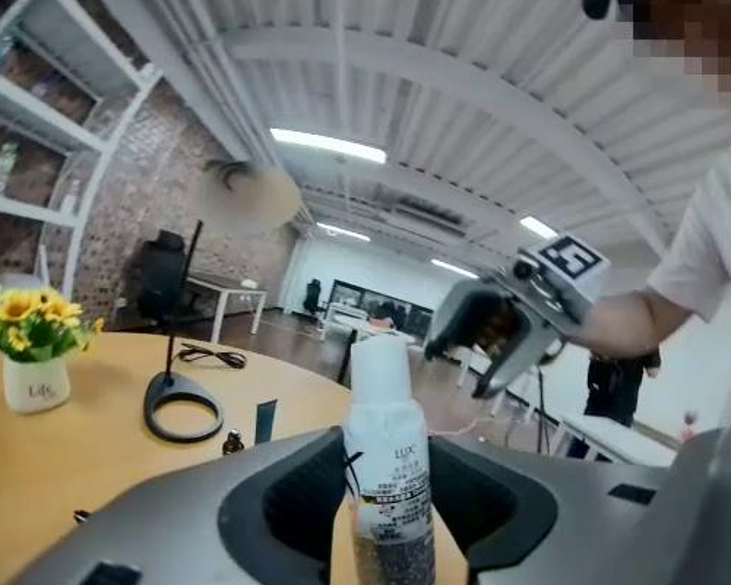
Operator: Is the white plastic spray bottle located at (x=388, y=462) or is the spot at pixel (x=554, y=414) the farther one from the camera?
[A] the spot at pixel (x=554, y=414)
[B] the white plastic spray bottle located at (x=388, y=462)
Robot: A
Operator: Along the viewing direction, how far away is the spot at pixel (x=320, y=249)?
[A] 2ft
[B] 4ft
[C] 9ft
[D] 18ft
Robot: D
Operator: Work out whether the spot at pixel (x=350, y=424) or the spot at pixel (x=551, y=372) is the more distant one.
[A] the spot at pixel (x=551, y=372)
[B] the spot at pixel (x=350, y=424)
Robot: A
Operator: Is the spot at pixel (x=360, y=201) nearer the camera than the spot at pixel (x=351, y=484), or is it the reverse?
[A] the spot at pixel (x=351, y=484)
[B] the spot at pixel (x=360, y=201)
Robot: A
